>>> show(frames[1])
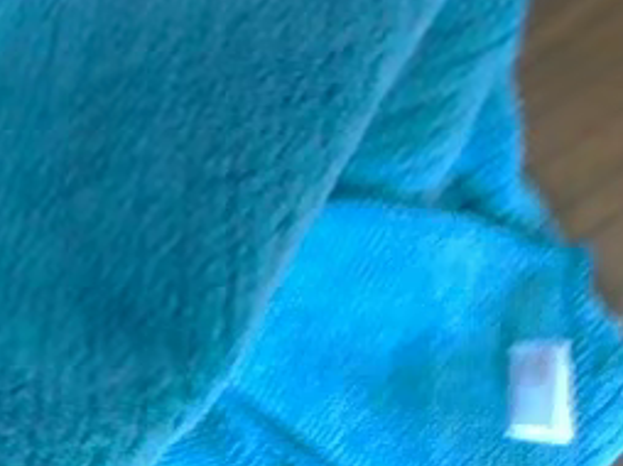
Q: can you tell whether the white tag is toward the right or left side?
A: right
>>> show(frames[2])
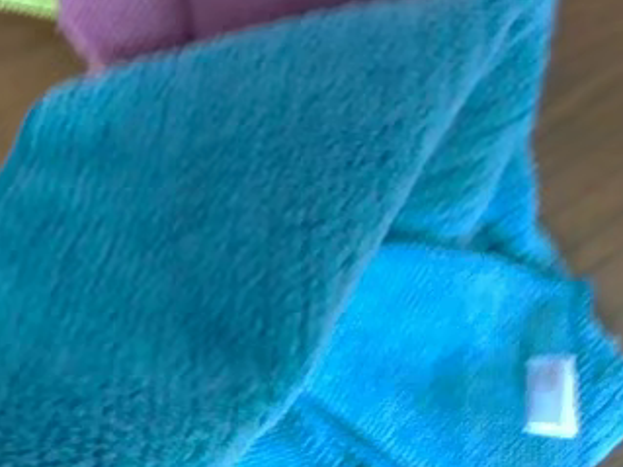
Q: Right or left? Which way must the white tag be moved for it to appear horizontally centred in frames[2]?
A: left
